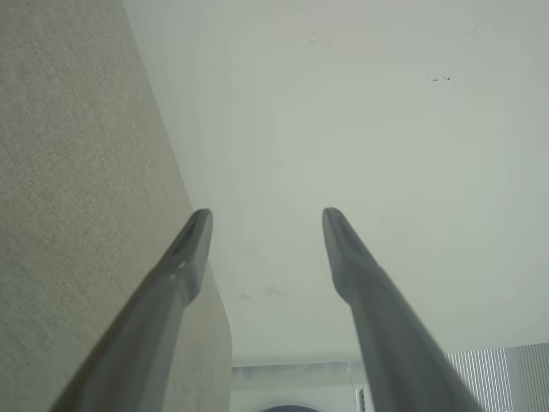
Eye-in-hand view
depth from camera for pixel column 534, row 152
Answer: It's about 0.630m away.
What depth does the camera see pixel column 546, row 222 at?
Answer: 0.766m, roughly.
Along the viewing direction, how far away is pixel column 36, row 270?
Answer: Somewhere near 0.164m.
